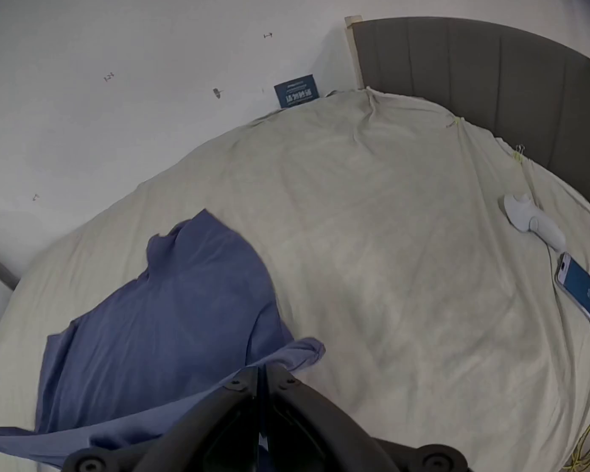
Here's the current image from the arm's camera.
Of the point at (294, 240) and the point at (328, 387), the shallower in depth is the point at (328, 387).
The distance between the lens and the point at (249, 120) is 93 cm.
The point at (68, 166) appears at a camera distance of 69 cm.
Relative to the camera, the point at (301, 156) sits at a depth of 56 cm.
